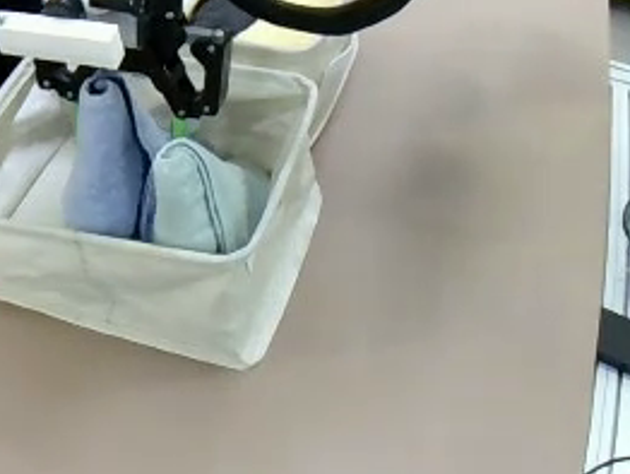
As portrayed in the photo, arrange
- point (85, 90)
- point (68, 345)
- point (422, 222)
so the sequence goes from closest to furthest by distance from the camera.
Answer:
point (85, 90), point (68, 345), point (422, 222)

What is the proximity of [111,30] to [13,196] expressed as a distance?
1.184 feet

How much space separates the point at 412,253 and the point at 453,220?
0.195 feet

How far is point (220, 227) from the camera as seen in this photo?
2.162 feet

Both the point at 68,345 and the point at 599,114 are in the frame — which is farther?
the point at 599,114

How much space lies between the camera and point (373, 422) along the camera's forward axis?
0.682 meters

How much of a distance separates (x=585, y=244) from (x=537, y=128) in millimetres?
153

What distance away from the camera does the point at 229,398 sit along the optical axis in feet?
2.252

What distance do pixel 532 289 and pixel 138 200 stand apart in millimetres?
363

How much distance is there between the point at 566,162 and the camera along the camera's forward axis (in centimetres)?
88.4

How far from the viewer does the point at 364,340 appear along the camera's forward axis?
731 millimetres

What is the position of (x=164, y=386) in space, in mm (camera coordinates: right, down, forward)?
(-120, 120, 688)

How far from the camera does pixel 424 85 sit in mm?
938

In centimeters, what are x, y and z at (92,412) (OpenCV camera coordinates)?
(-17.6, 13.9, 66.8)

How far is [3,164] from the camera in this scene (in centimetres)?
78.8

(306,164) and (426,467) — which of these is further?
(306,164)

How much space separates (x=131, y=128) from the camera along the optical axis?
60.4cm

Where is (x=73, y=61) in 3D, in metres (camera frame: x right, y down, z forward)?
(-0.136, -0.103, 0.481)

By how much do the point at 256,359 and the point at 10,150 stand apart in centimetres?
31.6

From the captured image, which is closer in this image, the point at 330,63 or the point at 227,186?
the point at 227,186

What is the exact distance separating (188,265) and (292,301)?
160 millimetres

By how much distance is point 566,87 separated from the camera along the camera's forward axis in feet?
3.148

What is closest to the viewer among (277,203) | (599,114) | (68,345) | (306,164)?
(277,203)
